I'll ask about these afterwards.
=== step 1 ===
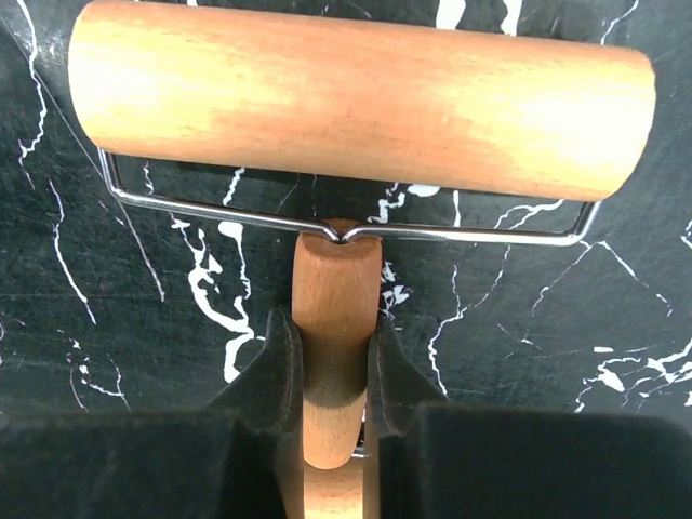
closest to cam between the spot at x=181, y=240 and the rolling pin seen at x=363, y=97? rolling pin seen at x=363, y=97
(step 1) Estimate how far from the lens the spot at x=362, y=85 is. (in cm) 8.5
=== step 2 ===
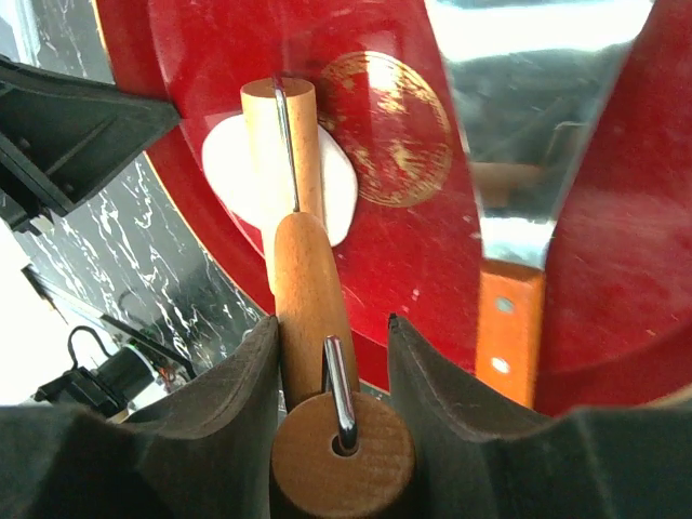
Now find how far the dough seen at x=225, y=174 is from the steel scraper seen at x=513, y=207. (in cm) 15.2
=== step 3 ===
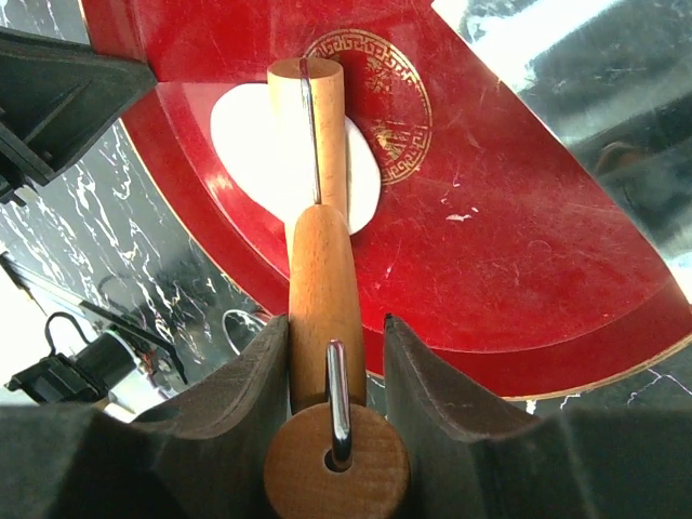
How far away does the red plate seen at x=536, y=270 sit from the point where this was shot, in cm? 20.4
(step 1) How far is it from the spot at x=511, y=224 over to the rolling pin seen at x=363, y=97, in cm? 6.4
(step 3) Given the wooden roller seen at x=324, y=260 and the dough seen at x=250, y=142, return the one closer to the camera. wooden roller
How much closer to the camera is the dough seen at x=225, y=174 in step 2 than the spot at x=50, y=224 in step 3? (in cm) 27.7
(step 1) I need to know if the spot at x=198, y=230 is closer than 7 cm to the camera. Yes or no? no
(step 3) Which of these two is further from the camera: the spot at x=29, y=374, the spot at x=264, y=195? spot at x=29, y=374
